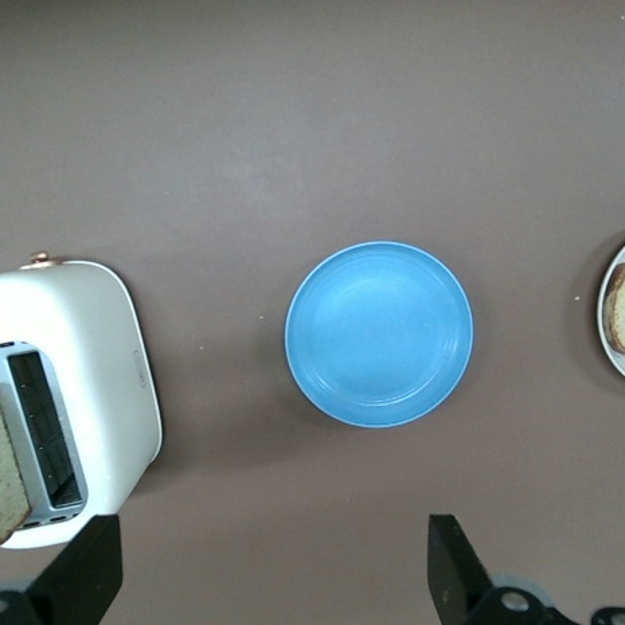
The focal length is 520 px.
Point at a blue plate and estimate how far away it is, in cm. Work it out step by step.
Location: (378, 335)
Endpoints: (285, 334), (472, 334)
Size in pixels = 472 - 285 = 187 px
Physical size ≈ 19.8 cm
Depth = focal length · physical size / size in pixels = 520 · 19.8 / 187 = 55.1 cm
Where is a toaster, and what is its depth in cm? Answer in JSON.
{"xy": [50, 325], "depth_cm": 39.2}
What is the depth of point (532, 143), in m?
0.54
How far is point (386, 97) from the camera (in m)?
0.53
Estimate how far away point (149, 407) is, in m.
0.53
